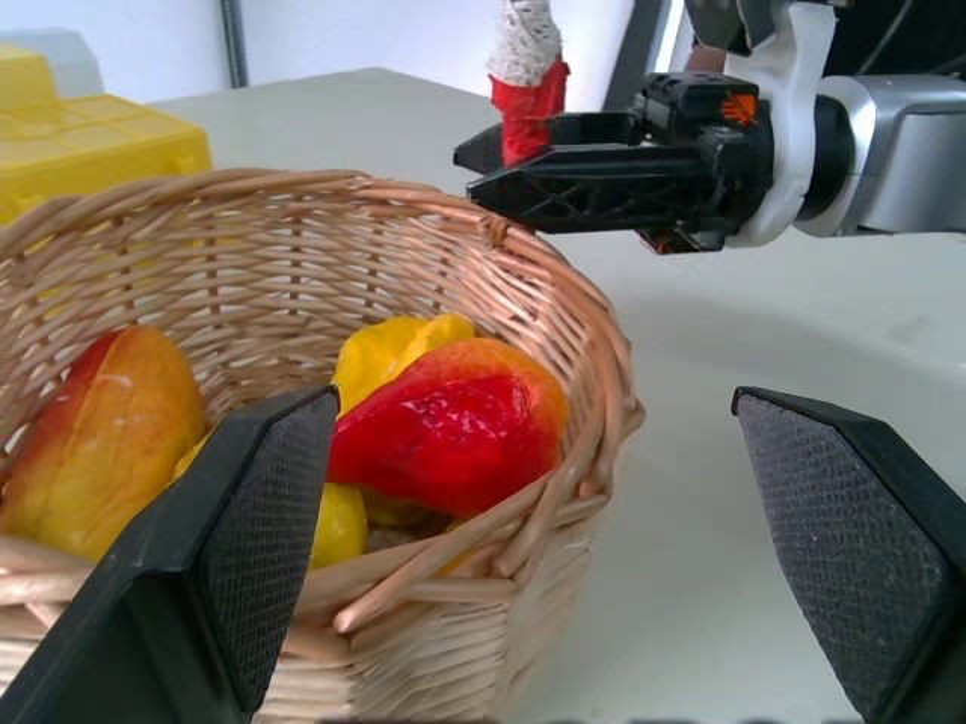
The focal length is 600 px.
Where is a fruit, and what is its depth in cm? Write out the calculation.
Pixel: (464, 429)
Opposite edges: (369, 398), (559, 451)
Size in the image = √((559 - 369)² + (451 - 398)²) = 197 px
True size ≈ 5.6 cm
Distance from the camera = focal length · true size / size in the image = 600 · 5.6 / 197 = 17.1 cm
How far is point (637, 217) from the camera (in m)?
0.210
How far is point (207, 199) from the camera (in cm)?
22.0
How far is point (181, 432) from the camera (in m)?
0.197
